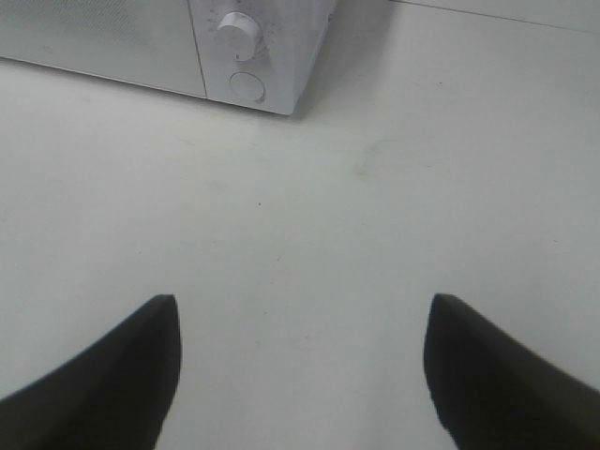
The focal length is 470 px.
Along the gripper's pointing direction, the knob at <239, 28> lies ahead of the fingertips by 31.1 centimetres.
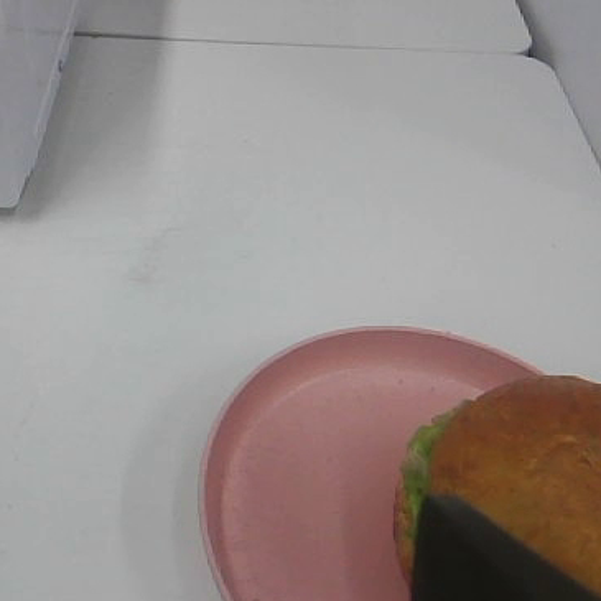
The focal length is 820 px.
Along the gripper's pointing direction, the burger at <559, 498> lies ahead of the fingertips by 13.3 centimetres.
